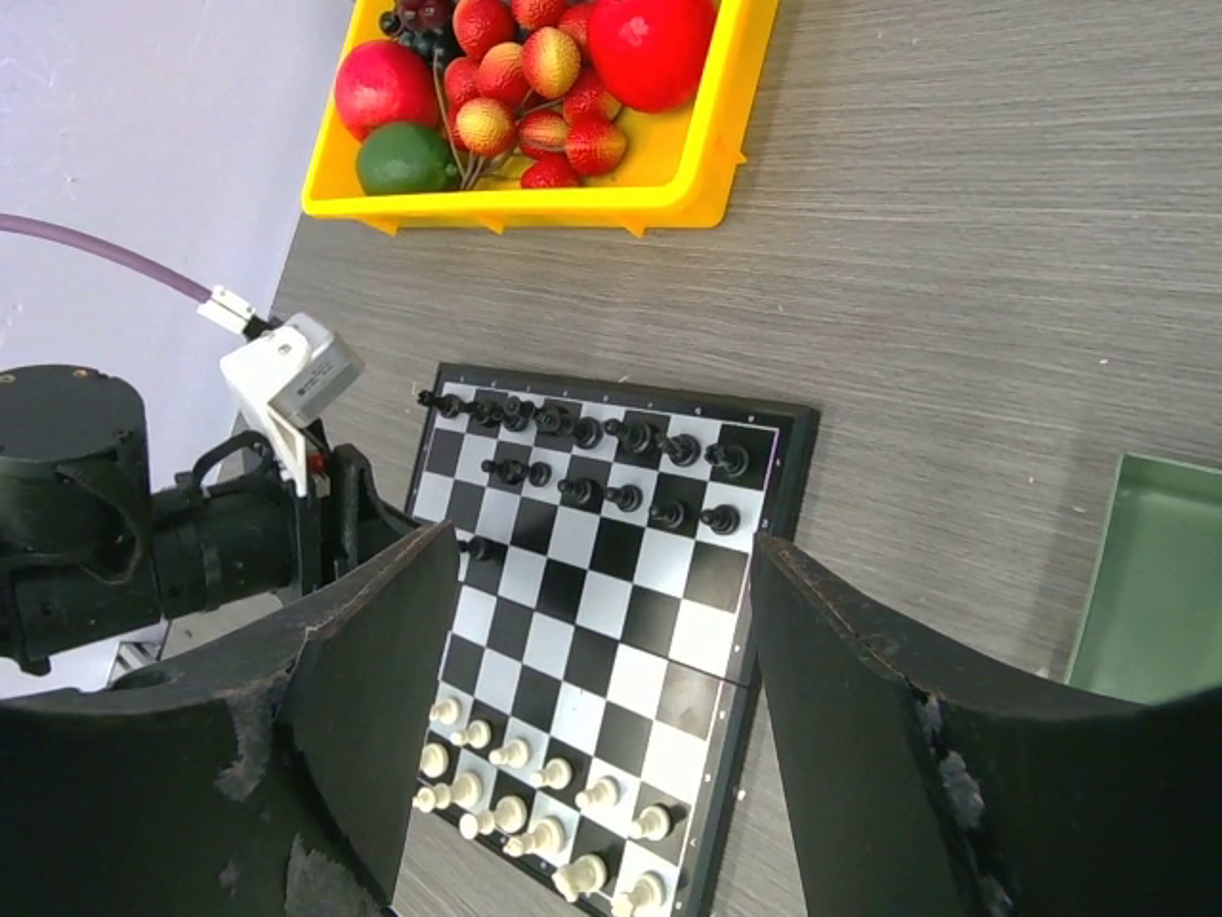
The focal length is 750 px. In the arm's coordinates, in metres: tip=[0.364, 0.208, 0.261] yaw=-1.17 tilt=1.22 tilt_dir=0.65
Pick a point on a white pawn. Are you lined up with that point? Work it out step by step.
White pawn: at (583, 877)
Where the gripper would land if it went straight down: (909, 613)
Gap right in the picture ≈ -0.166 m
Gap up in the picture ≈ -0.128 m
Picture right, in the arm's axes = (cos(yaw), sin(yaw)) = (cos(-1.17), sin(-1.17)) = (0.390, -0.921)
Picture up, in the arm's axes = (-sin(yaw), cos(yaw)) = (0.921, 0.390)
Move = gap right × picture right + gap up × picture up = -0.166 × (0.390, -0.921) + (-0.128) × (0.921, 0.390) = (-0.183, 0.103) m
New position = tip + move = (0.364, 0.208) + (-0.183, 0.103) = (0.181, 0.311) m
Length of the move = √((-0.183)² + 0.103²) = 0.210 m
Lined up (within 0.02 m)? 0.210 ≥ 0.02, so no
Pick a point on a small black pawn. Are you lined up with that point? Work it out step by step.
Small black pawn: at (722, 520)
Where the gripper would land if it went straight down: (909, 613)
Gap right in the picture ≈ -0.081 m
Gap up in the picture ≈ 0.048 m
Picture right, in the arm's axes = (cos(yaw), sin(yaw)) = (cos(-1.17), sin(-1.17)) = (0.390, -0.921)
Picture up, in the arm's axes = (-sin(yaw), cos(yaw)) = (0.921, 0.390)
Move = gap right × picture right + gap up × picture up = -0.081 × (0.390, -0.921) + 0.048 × (0.921, 0.390) = (0.013, 0.093) m
New position = tip + move = (0.364, 0.208) + (0.013, 0.093) = (0.377, 0.301) m
Length of the move = √(0.013² + 0.093²) = 0.094 m
Lined up (within 0.02 m)? 0.094 ≥ 0.02, so no
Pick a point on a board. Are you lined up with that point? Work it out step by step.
Board: at (600, 648)
Where the gripper would land if it went straight down: (909, 613)
Gap right in the picture ≈ -0.161 m
Gap up in the picture ≈ -0.014 m
Picture right, in the arm's axes = (cos(yaw), sin(yaw)) = (cos(-1.17), sin(-1.17)) = (0.390, -0.921)
Picture up, in the arm's axes = (-sin(yaw), cos(yaw)) = (0.921, 0.390)
Move = gap right × picture right + gap up × picture up = -0.161 × (0.390, -0.921) + (-0.014) × (0.921, 0.390) = (-0.076, 0.143) m
New position = tip + move = (0.364, 0.208) + (-0.076, 0.143) = (0.288, 0.351) m
Length of the move = √((-0.076)² + 0.143²) = 0.162 m
Lined up (within 0.02 m)? 0.162 ≥ 0.02, so no
